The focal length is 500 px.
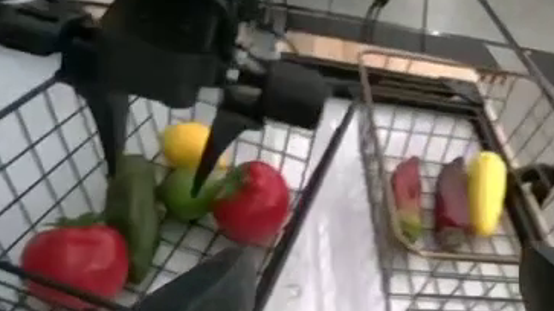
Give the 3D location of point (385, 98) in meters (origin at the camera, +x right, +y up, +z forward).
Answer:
(0.153, 0.080, 0.692)

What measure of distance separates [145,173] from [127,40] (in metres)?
0.216

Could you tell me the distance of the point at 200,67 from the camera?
27.4cm

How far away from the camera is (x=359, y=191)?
54.7 centimetres

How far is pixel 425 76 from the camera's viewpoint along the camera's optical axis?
0.744 meters

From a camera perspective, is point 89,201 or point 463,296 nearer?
point 463,296

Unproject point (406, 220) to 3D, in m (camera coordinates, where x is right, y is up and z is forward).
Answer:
(0.127, -0.063, 0.474)

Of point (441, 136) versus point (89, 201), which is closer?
point (89, 201)

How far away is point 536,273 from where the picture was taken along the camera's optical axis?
0.310ft

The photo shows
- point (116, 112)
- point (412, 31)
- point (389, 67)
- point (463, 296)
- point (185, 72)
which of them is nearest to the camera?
point (185, 72)

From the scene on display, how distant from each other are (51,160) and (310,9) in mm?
2633

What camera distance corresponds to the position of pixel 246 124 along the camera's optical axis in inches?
13.15

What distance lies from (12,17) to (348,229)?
330 millimetres

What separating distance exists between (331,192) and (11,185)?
305mm

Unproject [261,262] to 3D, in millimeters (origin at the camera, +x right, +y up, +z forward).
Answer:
(-13, -96, 446)

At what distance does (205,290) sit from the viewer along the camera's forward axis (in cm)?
8.4

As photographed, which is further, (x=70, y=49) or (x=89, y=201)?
(x=89, y=201)

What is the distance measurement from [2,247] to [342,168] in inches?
13.34

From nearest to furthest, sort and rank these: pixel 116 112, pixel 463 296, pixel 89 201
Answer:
pixel 116 112 → pixel 463 296 → pixel 89 201

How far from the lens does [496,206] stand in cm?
49.7

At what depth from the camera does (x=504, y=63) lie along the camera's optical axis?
2.954 metres

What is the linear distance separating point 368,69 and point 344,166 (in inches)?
8.69

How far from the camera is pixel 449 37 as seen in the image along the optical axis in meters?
3.127
